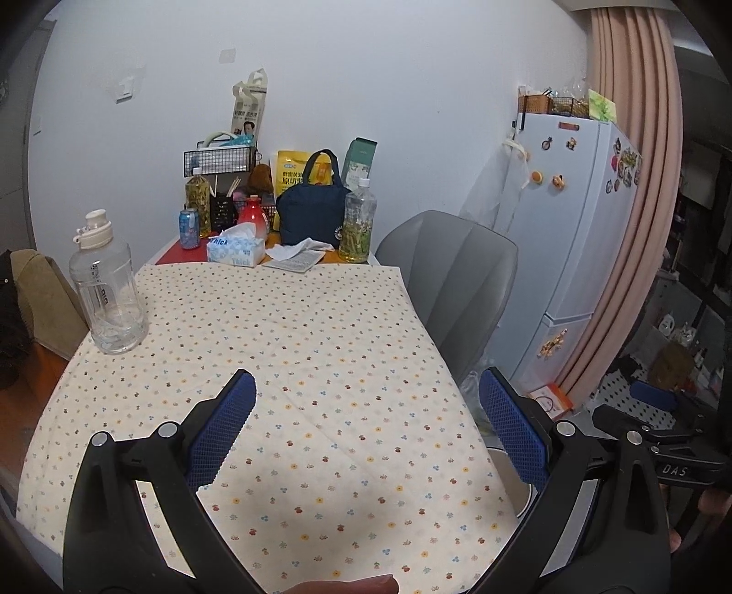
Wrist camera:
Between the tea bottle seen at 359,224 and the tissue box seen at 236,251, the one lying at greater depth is the tea bottle.
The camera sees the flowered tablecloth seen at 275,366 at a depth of 398 millimetres.
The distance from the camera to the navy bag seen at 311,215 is 774 millimetres.
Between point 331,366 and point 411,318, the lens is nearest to point 331,366.
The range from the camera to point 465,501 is 242 millimetres.
